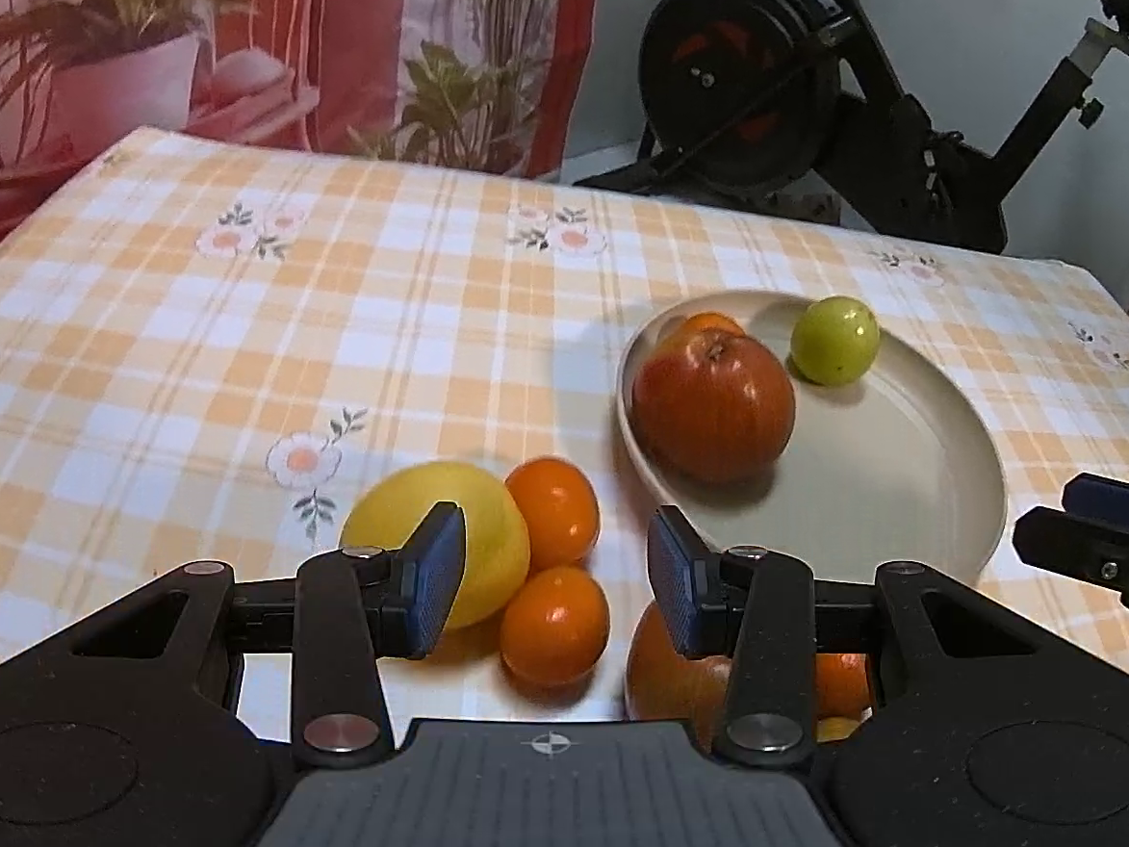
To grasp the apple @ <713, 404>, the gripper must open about 67 millimetres.
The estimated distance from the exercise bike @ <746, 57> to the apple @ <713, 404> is 1228 millimetres.
